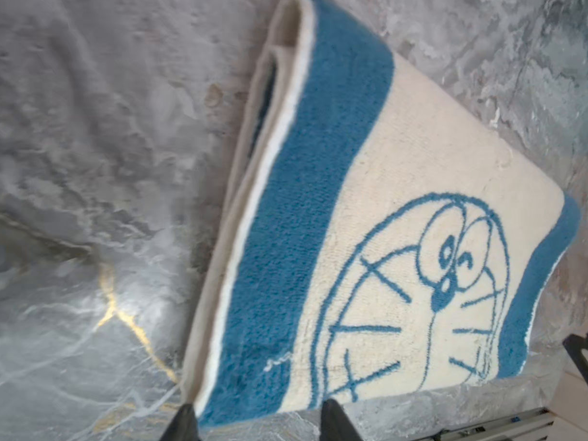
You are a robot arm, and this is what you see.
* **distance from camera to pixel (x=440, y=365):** 25.7 centimeters
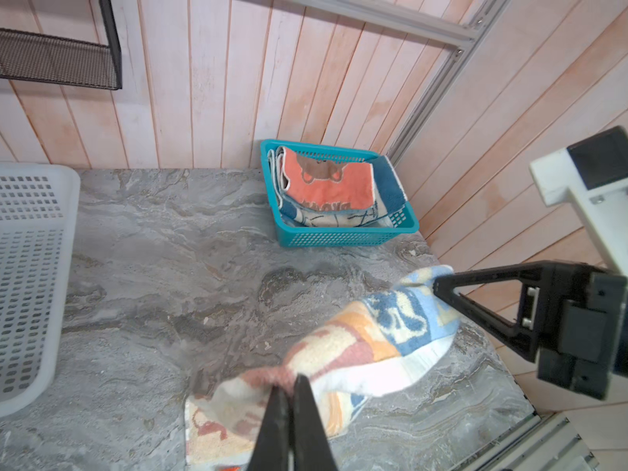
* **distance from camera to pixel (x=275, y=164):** 61.5 centimeters
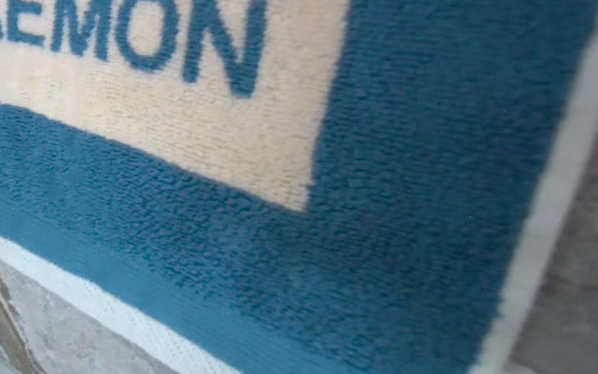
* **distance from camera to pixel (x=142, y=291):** 15.7 centimeters
